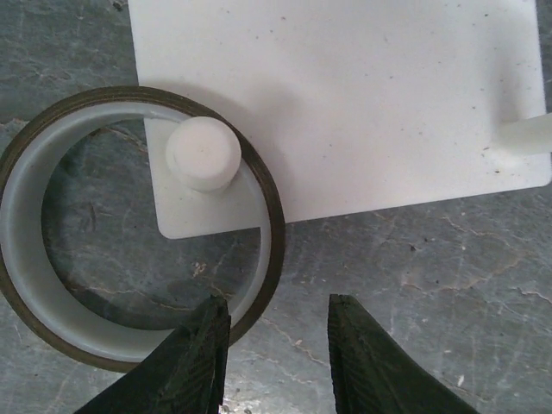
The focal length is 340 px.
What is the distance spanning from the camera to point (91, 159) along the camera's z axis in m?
0.125

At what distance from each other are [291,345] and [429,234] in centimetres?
7.6

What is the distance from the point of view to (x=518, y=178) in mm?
150

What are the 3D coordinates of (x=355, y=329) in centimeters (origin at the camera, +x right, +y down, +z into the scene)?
(1.7, 2.6, 7.4)

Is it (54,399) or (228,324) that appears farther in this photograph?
(54,399)

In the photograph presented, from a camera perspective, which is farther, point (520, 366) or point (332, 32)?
point (520, 366)

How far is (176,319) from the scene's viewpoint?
130mm

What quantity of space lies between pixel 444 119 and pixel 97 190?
0.463 feet

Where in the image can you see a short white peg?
[203, 153]

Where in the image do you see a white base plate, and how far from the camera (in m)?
(345, 96), 0.133 m

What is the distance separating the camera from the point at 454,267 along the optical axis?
0.488ft

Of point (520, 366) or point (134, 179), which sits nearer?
point (134, 179)

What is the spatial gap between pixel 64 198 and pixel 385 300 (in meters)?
0.134

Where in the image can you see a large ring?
(27, 285)

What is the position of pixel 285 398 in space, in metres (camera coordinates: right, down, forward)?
(0.002, 0.077, 0.136)

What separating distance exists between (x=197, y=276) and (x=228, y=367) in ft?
0.127

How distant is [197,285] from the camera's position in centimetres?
13.1

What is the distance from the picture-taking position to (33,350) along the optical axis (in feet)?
0.398

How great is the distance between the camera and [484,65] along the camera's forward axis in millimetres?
142

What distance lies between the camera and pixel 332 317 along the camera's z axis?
0.092 m
